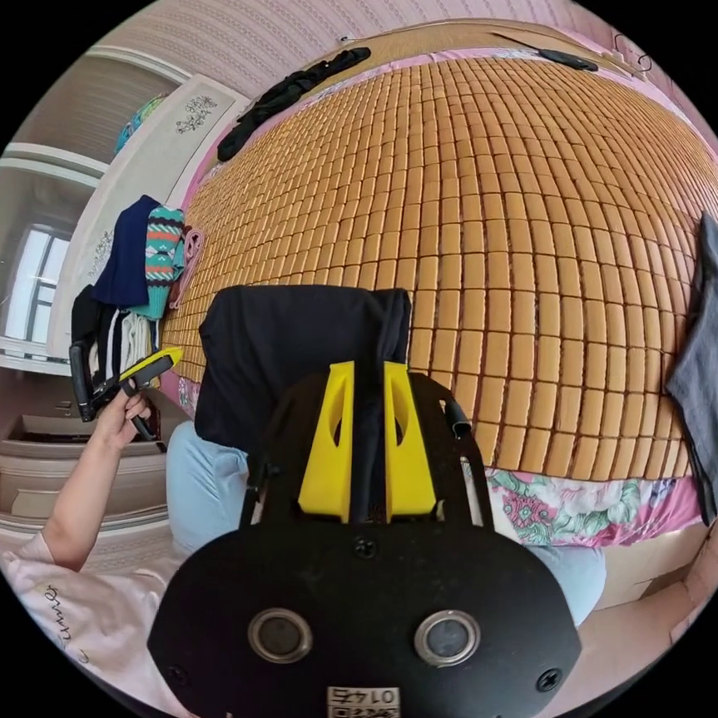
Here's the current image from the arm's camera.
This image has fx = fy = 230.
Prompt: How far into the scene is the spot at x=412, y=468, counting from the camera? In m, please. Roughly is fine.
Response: 0.07 m

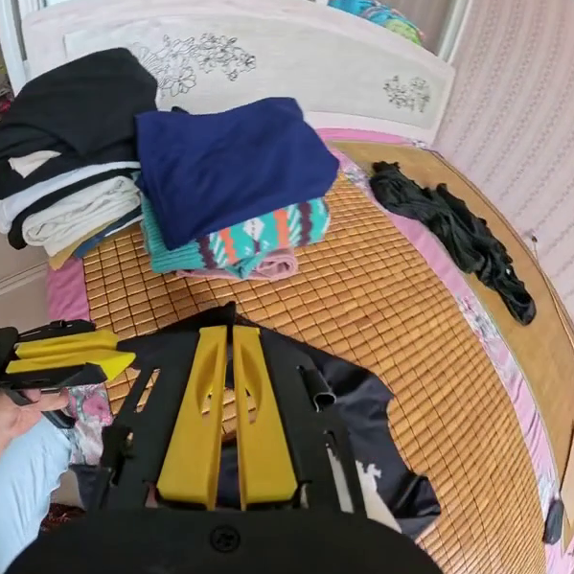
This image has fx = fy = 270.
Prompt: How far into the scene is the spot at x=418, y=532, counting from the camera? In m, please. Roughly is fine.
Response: 0.30 m

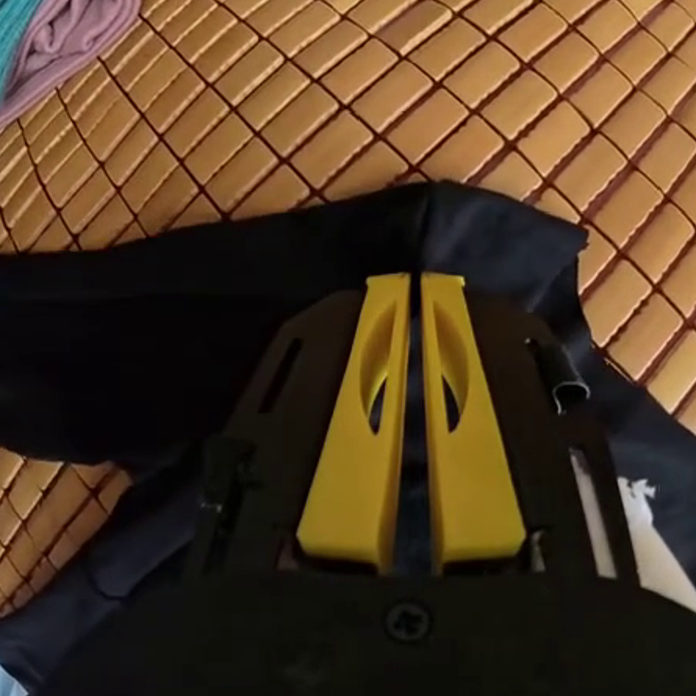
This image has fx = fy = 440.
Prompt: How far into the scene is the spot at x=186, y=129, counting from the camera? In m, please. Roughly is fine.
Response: 0.21 m

